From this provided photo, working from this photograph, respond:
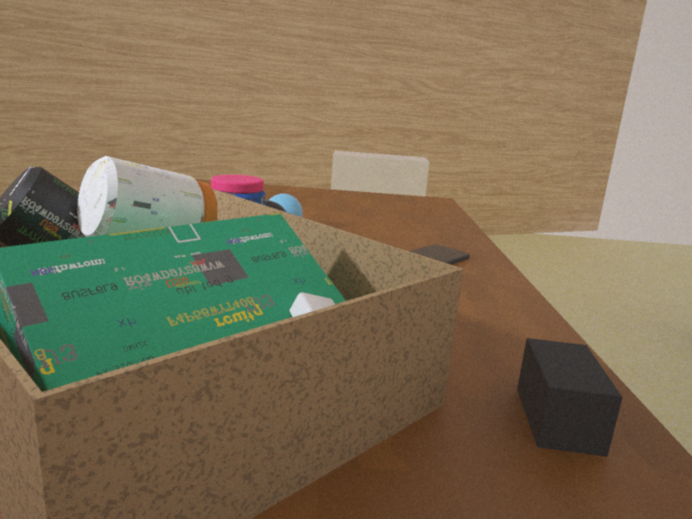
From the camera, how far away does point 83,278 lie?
0.350 m

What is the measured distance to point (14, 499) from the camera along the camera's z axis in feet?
0.894

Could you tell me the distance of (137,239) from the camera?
393 millimetres

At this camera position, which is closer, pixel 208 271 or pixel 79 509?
pixel 79 509

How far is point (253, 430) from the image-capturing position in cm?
30.1

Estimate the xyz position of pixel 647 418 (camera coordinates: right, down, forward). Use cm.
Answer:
(25.4, 13.4, 45.5)

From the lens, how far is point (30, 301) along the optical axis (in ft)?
1.057

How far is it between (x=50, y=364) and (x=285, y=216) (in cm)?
29.3

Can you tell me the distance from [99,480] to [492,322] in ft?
1.582

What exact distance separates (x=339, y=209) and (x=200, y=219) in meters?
0.678

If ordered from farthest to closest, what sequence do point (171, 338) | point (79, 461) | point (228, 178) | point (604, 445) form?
point (228, 178) > point (604, 445) > point (171, 338) > point (79, 461)

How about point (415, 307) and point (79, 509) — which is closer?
point (79, 509)

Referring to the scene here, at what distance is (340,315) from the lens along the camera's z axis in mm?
328

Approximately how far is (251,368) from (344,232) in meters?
0.233

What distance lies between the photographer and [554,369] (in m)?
0.415

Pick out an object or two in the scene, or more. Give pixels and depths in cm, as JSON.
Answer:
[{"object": "jar", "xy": [140, 198], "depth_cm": 46.7}, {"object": "box", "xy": [567, 397], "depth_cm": 39.0}]

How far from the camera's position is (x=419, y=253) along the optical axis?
860 mm

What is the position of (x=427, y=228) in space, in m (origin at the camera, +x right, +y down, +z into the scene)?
(0.161, -0.060, 1.061)
